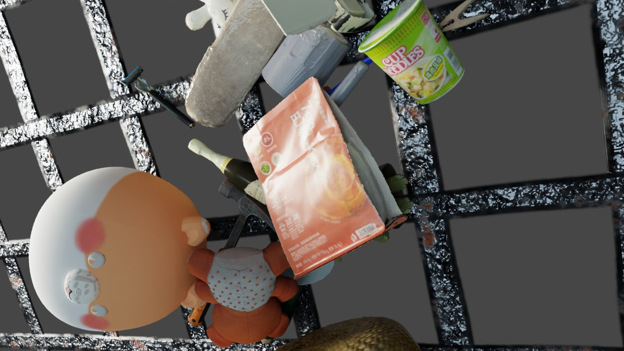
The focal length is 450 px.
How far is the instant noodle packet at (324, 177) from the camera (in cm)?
59.7
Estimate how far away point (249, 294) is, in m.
0.637
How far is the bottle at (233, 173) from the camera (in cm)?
73.6
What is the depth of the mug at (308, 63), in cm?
61.5
